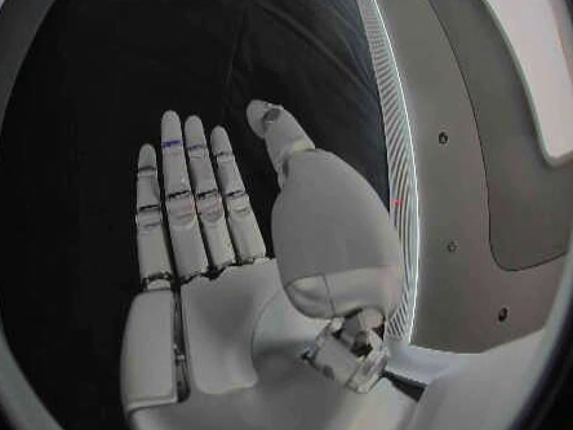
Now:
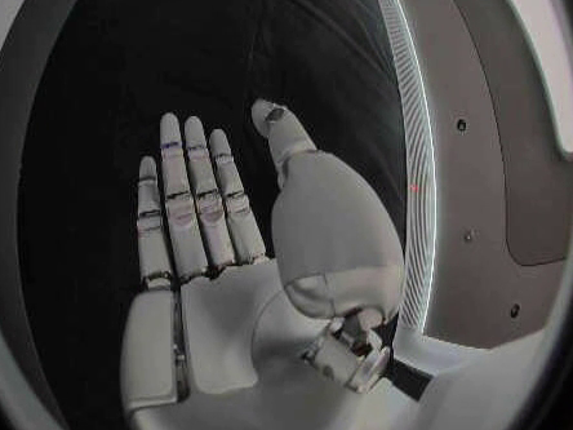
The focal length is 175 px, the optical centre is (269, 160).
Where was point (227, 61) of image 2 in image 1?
[205, 77]
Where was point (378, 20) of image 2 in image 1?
[361, 35]
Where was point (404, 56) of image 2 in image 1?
[386, 71]
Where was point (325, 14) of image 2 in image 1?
[308, 30]
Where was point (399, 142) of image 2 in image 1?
[381, 157]
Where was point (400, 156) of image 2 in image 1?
[382, 171]
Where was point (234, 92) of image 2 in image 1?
[211, 110]
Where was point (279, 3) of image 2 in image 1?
[261, 17]
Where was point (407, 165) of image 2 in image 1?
[388, 180]
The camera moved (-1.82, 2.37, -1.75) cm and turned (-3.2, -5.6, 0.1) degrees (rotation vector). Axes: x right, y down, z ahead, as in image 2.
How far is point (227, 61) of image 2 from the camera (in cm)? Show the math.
Same point in image 1: (205, 77)
Lens distortion: too large to triangulate
Estimated depth ≈ 58.0 cm
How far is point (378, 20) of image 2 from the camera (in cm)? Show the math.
Same point in image 1: (361, 35)
Lens distortion: too large to triangulate
Estimated depth ≈ 156.3 cm
